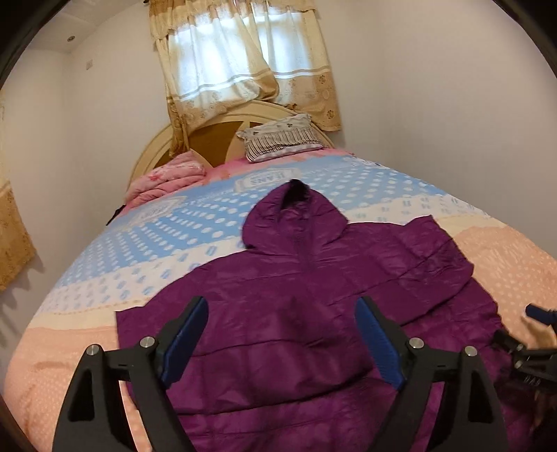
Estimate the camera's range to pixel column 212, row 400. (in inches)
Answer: 6.9
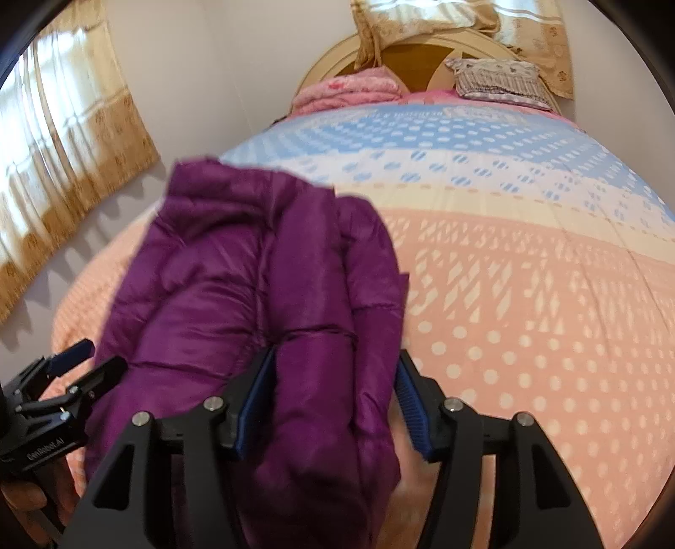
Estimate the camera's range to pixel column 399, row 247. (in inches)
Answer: 9.1
